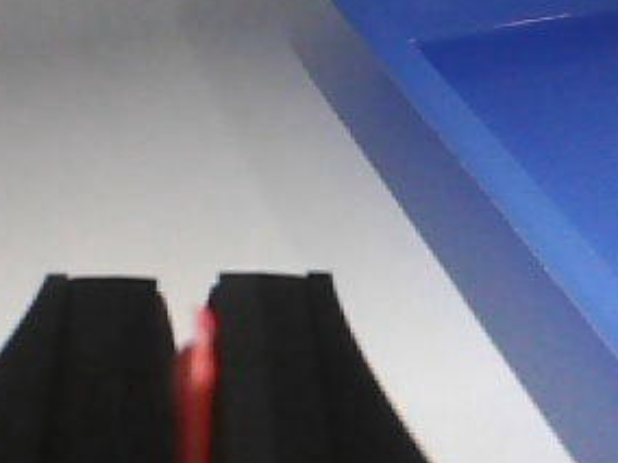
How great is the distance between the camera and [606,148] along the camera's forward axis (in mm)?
343

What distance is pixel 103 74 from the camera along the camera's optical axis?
377 millimetres

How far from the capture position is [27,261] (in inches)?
11.89

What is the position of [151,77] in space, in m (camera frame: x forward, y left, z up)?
(0.376, 0.056, 0.054)

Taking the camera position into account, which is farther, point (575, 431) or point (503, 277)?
point (503, 277)

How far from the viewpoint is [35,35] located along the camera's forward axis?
0.398 meters

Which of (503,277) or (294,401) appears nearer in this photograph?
(294,401)

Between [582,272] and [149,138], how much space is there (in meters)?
0.150

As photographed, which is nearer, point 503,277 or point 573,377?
point 573,377

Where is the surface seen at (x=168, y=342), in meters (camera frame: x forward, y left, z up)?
(0.104, 0.013, -0.011)

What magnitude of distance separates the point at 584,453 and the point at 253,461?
7.31 inches

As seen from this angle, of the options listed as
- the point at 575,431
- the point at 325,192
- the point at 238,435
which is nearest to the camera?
the point at 238,435

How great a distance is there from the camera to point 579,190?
1.074 feet

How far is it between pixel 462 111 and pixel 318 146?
0.056 metres

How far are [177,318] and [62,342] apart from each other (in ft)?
0.615

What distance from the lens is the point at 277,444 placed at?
9.0cm

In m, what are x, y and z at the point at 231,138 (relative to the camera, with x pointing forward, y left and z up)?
(0.348, 0.025, 0.030)

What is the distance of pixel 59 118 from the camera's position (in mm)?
356

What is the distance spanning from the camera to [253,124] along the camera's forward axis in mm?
354

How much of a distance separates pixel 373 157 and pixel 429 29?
72 mm

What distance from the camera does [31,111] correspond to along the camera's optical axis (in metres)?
0.358

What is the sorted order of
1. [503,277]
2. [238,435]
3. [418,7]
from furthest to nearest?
[418,7] > [503,277] > [238,435]

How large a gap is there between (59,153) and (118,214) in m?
0.038
